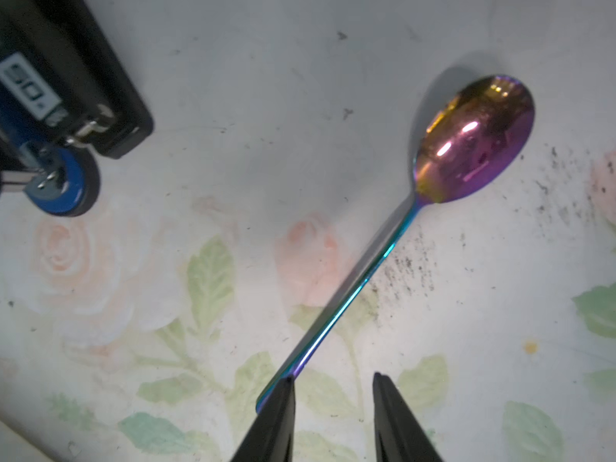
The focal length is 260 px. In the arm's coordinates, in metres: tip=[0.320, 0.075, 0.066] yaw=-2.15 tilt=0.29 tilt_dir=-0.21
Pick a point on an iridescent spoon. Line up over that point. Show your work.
Iridescent spoon: pixel (474, 140)
Spot straight below the gripper: (336, 313)
Gap right in the image ≈ 0.058 m
Gap up in the image ≈ 0.085 m
Image right, in the arm's axes = (cos(yaw), sin(yaw)) = (cos(-2.15), sin(-2.15)) = (-0.547, -0.837)
Image up, in the arm's axes = (-sin(yaw), cos(yaw)) = (0.837, -0.547)
Move = gap right × image right + gap up × image up = 0.058 × (-0.547, -0.837) + 0.085 × (0.837, -0.547) = (0.039, -0.095) m
Target = tip + move = (0.320, 0.075) + (0.039, -0.095) = (0.359, -0.020) m
Distance to move = √(0.039² + (-0.095)²) = 0.103 m
Lined up to begin with (within 0.02 m)? 0.103 ≥ 0.02, so no
